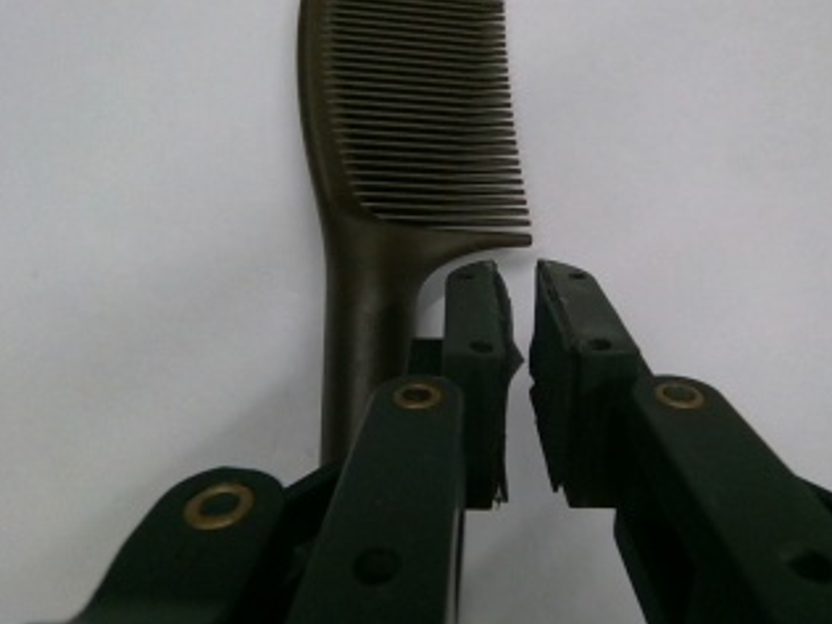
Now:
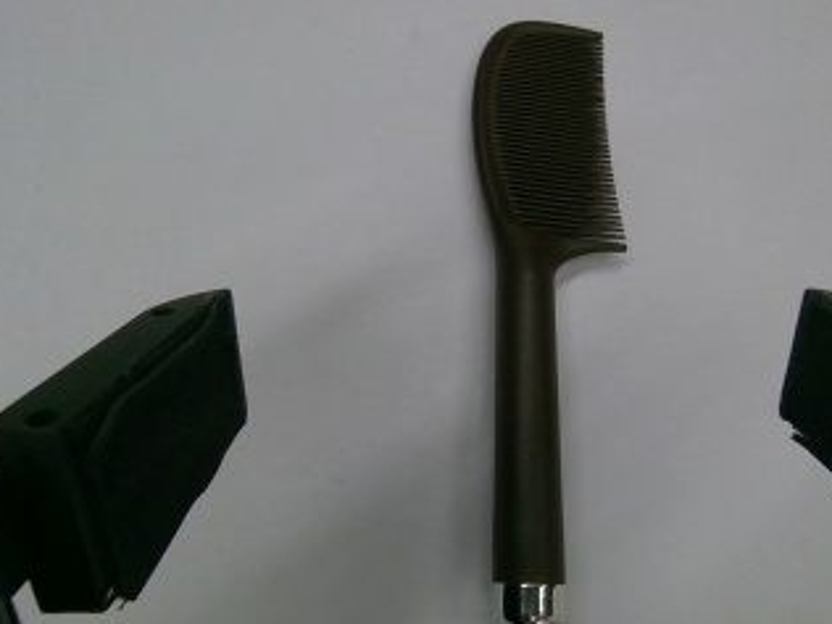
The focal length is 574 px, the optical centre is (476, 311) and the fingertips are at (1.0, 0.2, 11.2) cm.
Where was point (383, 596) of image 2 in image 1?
out of view
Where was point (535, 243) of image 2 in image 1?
[385, 248]
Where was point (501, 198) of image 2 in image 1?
[337, 187]
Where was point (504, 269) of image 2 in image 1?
[336, 292]
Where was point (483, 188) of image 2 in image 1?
[313, 174]
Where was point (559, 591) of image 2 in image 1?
out of view
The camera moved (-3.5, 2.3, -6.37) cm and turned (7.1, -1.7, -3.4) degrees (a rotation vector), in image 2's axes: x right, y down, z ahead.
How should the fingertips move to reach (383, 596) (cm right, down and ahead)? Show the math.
In image 1: out of view, so can't triangulate
Estimated depth ≈ 15.7 cm
Right of the camera = (x − centre x) × depth ÷ focal length = (383 − 476) × 15.7 ÷ 574 = -2.5 cm
Down from the camera = (y − centre y) × depth ÷ focal length = (596 − 311) × 15.7 ÷ 574 = 7.8 cm
From the fingertips = (right, down, depth) − fingertips = (-2.5, 7.8, 15.7) − (1.0, 0.2, 11.2) = (-3.5, 7.6, 4.5) cm
Is that point where the fingertips would close? no
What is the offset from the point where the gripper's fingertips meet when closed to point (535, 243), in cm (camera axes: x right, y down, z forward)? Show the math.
In image 1: (385, 248)
Lens distortion: small
Corrected for the turn = (385, 248) rotated by (-7.1, 1.7, 3.4) degrees = (405, 315)
Shift in x = 405 − 535 = -130 px
Pixels from centre = 405 − 476 = -71 px
Depth = (focal length × move right − pixels from centre × move ahead) ÷ shift = (574 × (-3.5) − (-71) × (-6.37)) ÷ (-130) = (-2009 − 452.27) ÷ (-130) = -2461.27 ÷ (-130) = 18.9 cm
Right of the camera = (x − centre x) × depth ÷ focal length = (535 − 476) × 18.9 ÷ 574 = 1.9 cm
Down from the camera = (y − centre y) × depth ÷ focal length = (243 − 311) × 18.9 ÷ 574 = -2.2 cm
From the fingertips = (right, down, depth) − fingertips = (1.9, -2.2, 18.9) − (1.0, 0.2, 11.2) = (0.9, -2.4, 7.7) cm
Is that point where the fingertips would close? no
